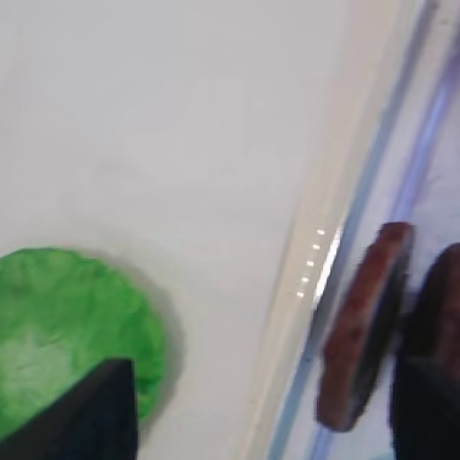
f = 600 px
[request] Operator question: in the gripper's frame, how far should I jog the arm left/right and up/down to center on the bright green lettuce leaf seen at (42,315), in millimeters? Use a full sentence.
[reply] The sideways and vertical offset from the gripper's axis to the bright green lettuce leaf seen at (42,315) is 116 mm to the left and 66 mm down.
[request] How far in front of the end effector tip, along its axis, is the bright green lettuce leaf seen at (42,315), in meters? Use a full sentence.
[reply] The remaining forward travel before the fingers are even with the bright green lettuce leaf seen at (42,315) is 0.178 m.
